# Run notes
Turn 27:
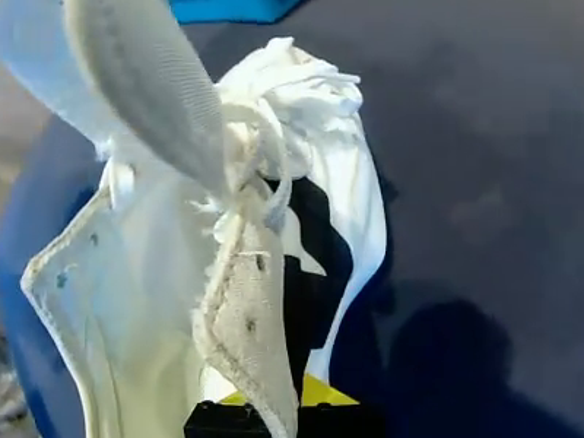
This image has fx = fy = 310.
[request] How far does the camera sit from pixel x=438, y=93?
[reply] 20.5cm
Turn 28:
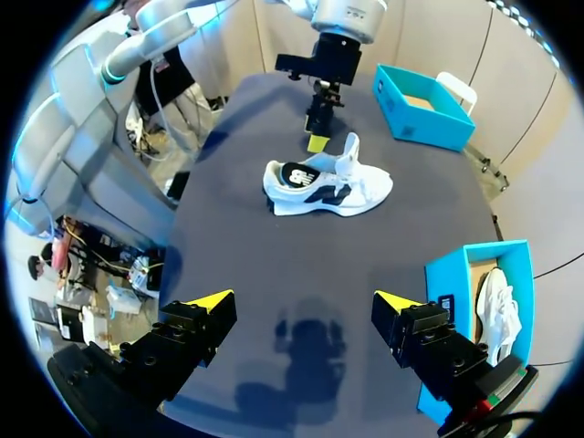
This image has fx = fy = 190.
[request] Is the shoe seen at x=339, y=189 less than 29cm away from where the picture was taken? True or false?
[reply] false
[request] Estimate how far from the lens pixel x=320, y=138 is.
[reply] 30.3cm
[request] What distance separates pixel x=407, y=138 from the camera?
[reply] 52.1cm
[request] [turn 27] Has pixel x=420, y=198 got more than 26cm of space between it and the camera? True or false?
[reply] false
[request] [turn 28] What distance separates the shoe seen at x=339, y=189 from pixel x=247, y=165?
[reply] 28.6cm
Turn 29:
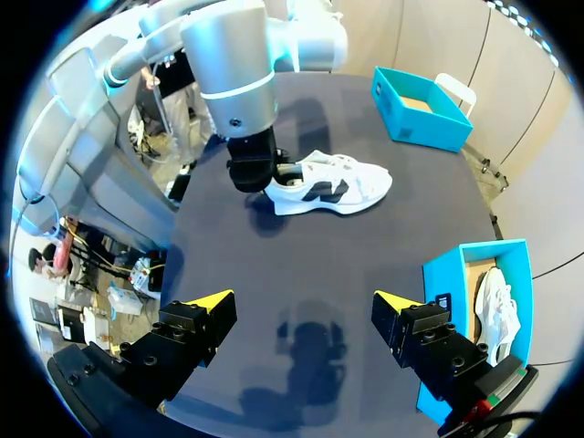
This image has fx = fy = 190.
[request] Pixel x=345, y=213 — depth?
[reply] 43.1cm
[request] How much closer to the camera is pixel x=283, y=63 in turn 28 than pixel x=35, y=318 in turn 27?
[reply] 12.6cm
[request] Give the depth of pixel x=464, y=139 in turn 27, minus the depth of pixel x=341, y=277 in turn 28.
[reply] -19.1cm
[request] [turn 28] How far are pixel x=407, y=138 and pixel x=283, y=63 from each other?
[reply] 49.5cm
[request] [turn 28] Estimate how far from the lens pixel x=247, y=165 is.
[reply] 50.9cm
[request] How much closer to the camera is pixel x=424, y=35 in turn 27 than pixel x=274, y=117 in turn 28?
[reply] 36.5cm
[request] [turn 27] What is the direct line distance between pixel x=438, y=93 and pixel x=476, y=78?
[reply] 4.0cm
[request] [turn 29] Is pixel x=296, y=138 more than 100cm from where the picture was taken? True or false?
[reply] false
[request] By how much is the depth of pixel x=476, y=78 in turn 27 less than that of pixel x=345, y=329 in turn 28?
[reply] 13.5cm
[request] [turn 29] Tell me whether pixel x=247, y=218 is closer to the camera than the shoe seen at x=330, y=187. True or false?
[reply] false
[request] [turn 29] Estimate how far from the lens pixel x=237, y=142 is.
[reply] 26.0cm
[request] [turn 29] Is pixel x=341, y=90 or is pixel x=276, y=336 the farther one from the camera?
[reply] pixel x=341, y=90
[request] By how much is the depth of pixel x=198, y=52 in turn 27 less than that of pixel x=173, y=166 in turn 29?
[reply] 129.6cm
